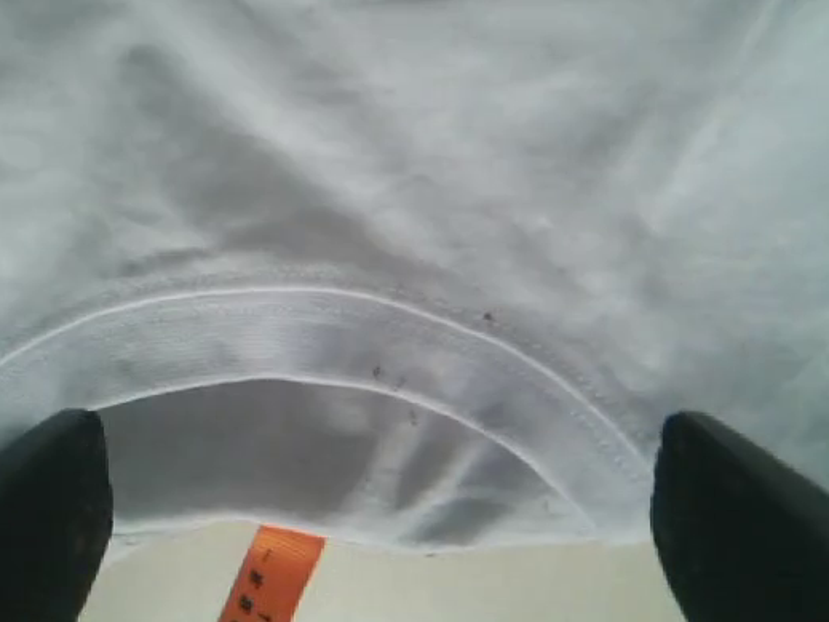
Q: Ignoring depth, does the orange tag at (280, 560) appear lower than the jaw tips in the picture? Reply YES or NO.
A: YES.
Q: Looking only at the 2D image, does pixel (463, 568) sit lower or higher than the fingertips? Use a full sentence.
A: In the 2D image, pixel (463, 568) appears lower than the fingertips.
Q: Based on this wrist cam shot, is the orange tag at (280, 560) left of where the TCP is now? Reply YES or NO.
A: YES
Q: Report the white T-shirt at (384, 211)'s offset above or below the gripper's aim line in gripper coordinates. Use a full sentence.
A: The TCP, moving up or down in the gripper frame to center on the white T-shirt at (384, 211), needs to go 2.1 centimetres up.
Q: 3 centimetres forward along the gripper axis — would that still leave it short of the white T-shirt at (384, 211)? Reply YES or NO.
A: YES
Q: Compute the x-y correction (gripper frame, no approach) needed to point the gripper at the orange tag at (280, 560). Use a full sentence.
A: In the end effector's frame, pointing the fingers straight at the orange tag at (280, 560) calls for a shift of 2.1 centimetres left and 5.2 centimetres down.
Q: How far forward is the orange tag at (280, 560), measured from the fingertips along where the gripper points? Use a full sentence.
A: The along-axis distance from the fingertips to the orange tag at (280, 560) works out to 3.6 centimetres.
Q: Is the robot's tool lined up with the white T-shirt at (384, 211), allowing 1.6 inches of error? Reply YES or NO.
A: YES
